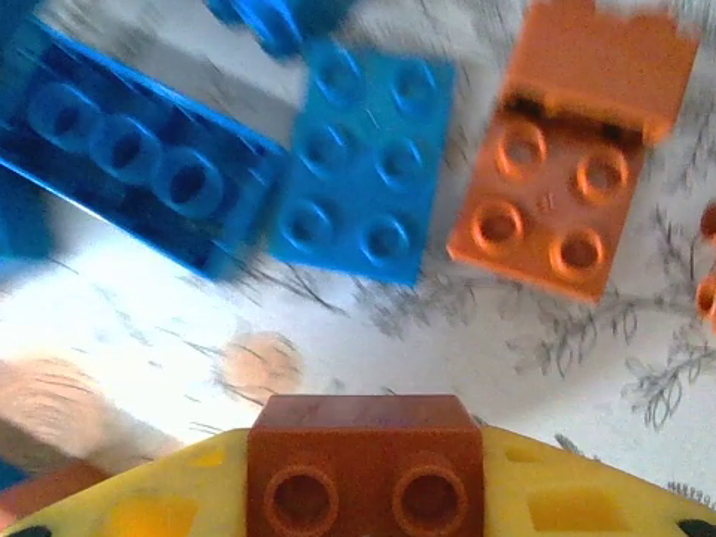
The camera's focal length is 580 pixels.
### Between pixel (415,299) and the brown brick at (363,479), which is nearer the lens?
The brown brick at (363,479), by the look of it.

### Between pixel (123,257) and pixel (266,2), which is nearer the lens?
Pixel (266,2), by the look of it.

### Between pixel (266,260) and pixel (500,160), which is nearer the lens?
Pixel (500,160), by the look of it.

